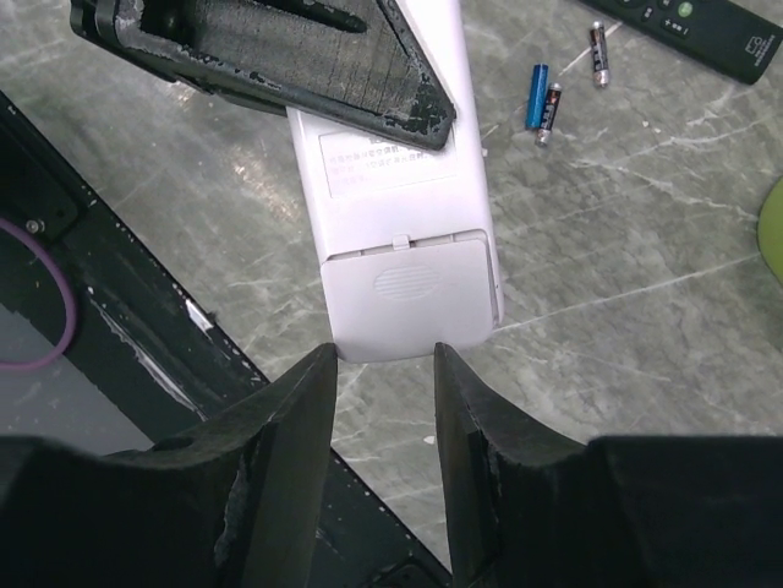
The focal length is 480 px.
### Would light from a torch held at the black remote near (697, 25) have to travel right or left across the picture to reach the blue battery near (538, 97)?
Left.

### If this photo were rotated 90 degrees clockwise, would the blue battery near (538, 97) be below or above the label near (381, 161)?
Below.

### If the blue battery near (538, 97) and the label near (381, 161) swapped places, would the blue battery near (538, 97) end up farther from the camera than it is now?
No.

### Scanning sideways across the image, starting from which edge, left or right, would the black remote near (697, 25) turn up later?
Left.

